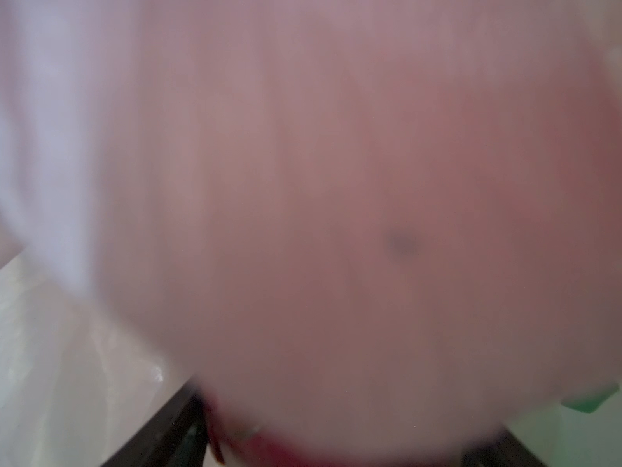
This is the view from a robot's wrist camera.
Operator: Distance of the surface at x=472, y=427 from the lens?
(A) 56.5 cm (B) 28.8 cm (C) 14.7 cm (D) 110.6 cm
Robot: C
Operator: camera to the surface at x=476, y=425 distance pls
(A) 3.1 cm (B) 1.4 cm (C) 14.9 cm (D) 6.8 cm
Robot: C
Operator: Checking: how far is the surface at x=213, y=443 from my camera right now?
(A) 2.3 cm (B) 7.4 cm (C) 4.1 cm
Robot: B
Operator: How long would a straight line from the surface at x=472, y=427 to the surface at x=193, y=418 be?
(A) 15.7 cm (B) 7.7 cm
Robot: A
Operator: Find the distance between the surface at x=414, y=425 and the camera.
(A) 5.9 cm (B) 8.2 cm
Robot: B
